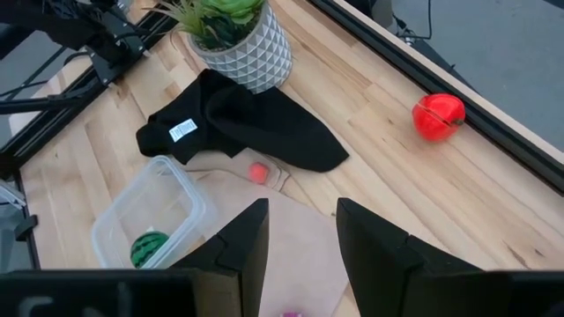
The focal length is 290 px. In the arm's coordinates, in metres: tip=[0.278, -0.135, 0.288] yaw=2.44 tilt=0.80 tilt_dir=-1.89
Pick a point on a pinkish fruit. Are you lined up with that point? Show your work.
Pinkish fruit: pixel (257, 173)
Spot straight below the gripper: (369, 252)
Error right in the image ≈ -0.153 m
Error up in the image ≈ 0.117 m
Image right, in the arm's axes = (cos(yaw), sin(yaw)) = (cos(2.44), sin(2.44)) = (-0.764, 0.645)
Image up, in the arm's axes = (-sin(yaw), cos(yaw)) = (-0.645, -0.764)
Move = error right × image right + error up × image up = -0.153 × (-0.764, 0.645) + 0.117 × (-0.645, -0.764) = (0.041, -0.188) m
New position = tip + move = (0.278, -0.135) + (0.041, -0.188) = (0.319, -0.323) m
Length of the move = √(0.041² + (-0.188)²) = 0.192 m
Lined up (within 0.02 m)? 0.192 ≥ 0.02, so no
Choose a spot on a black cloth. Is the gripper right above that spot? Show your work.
Black cloth: pixel (256, 128)
Spot straight below the gripper: (369, 252)
Error right in the image ≈ -0.144 m
Error up in the image ≈ 0.180 m
Image right, in the arm's axes = (cos(yaw), sin(yaw)) = (cos(2.44), sin(2.44)) = (-0.764, 0.645)
Image up, in the arm's axes = (-sin(yaw), cos(yaw)) = (-0.645, -0.764)
Move = error right × image right + error up × image up = -0.144 × (-0.764, 0.645) + 0.180 × (-0.645, -0.764) = (-0.006, -0.230) m
New position = tip + move = (0.278, -0.135) + (-0.006, -0.230) = (0.272, -0.365) m
Length of the move = √((-0.006)² + (-0.230)²) = 0.230 m
Lined up (within 0.02 m)? 0.230 ≥ 0.02, so no
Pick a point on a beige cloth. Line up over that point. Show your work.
Beige cloth: pixel (300, 238)
Spot straight below the gripper: (369, 252)
Error right in the image ≈ -0.091 m
Error up in the image ≈ 0.020 m
Image right, in the arm's axes = (cos(yaw), sin(yaw)) = (cos(2.44), sin(2.44)) = (-0.764, 0.645)
Image up, in the arm's axes = (-sin(yaw), cos(yaw)) = (-0.645, -0.764)
Move = error right × image right + error up × image up = -0.091 × (-0.764, 0.645) + 0.020 × (-0.645, -0.764) = (0.057, -0.074) m
New position = tip + move = (0.278, -0.135) + (0.057, -0.074) = (0.335, -0.209) m
Length of the move = √(0.057² + (-0.074)²) = 0.093 m
Lined up before the move (within 0.02 m)? 0.093 ≥ 0.02, so no
